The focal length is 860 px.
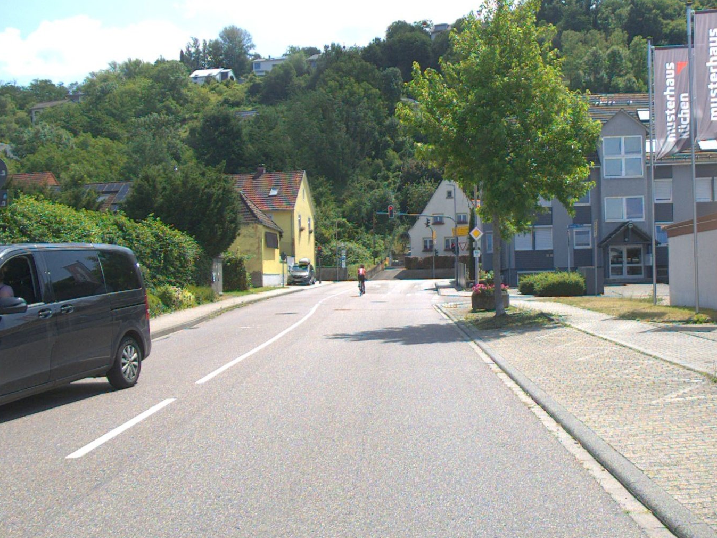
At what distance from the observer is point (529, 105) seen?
20.8 metres

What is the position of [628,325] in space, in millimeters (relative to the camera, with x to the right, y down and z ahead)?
(5740, 1151, 17980)

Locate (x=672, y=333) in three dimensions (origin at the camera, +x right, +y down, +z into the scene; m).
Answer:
(5.87, 1.16, 15.79)

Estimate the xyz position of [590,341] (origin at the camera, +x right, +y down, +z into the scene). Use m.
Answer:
(4.19, 1.25, 15.34)

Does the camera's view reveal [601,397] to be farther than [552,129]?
No

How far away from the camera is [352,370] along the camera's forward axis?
12754 mm

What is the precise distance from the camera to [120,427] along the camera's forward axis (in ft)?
28.3

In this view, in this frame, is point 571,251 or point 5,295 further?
point 571,251

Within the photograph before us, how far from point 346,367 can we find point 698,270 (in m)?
13.2

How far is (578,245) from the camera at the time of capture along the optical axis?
54563 millimetres

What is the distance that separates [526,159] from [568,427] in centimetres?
1352

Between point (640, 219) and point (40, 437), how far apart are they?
164 feet

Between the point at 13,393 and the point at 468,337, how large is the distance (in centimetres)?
1074

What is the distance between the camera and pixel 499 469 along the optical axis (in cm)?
658

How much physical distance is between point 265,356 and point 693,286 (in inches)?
529

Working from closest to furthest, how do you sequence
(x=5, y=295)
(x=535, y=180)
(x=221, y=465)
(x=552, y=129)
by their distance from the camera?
1. (x=221, y=465)
2. (x=5, y=295)
3. (x=552, y=129)
4. (x=535, y=180)

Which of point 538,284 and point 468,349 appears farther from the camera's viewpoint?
point 538,284

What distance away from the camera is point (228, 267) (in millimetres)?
48695

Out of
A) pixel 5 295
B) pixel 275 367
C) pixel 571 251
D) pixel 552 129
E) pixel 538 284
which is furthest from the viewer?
pixel 571 251

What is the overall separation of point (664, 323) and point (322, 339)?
293 inches

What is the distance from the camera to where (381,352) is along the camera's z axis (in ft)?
50.7

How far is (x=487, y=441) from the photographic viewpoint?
25.0ft

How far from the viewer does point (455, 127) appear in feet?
70.3
